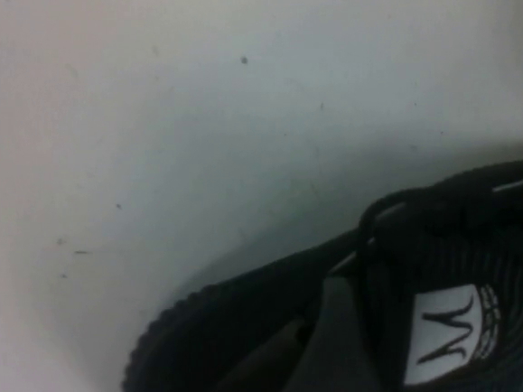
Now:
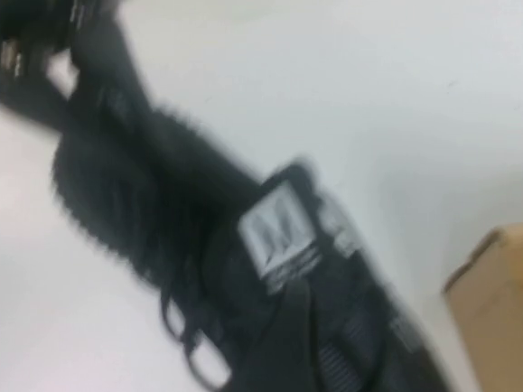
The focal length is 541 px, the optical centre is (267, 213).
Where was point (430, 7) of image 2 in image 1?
out of view
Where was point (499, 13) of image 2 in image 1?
out of view
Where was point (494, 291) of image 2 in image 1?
out of view
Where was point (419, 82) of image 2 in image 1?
out of view
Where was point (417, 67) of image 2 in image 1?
out of view
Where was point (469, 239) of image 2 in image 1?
out of view
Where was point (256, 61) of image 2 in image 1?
out of view
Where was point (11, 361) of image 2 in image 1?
out of view
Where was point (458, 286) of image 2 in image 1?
out of view
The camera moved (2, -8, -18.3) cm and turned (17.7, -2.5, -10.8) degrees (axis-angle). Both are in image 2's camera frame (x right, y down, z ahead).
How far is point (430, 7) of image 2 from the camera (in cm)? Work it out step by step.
In image 1: out of view, so can't triangulate
Estimated depth ~ 67.7 cm
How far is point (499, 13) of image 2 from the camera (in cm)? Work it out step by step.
In image 1: out of view, so can't triangulate
Estimated depth ~ 67.0 cm
